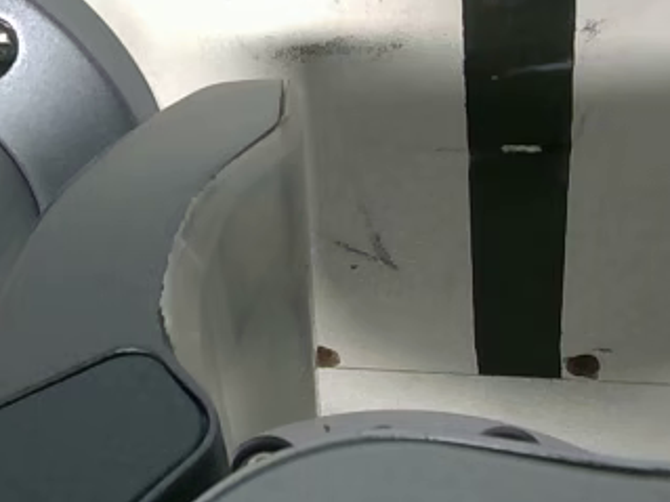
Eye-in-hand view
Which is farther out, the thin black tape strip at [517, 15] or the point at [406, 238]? point at [406, 238]
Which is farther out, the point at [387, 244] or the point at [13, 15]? point at [387, 244]
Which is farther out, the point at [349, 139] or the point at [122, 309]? point at [349, 139]
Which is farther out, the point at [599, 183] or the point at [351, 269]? point at [351, 269]
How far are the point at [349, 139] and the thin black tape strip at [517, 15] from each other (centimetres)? 4.3
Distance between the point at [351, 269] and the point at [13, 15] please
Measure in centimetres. 9.3
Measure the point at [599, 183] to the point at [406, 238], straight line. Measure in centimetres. 4.3
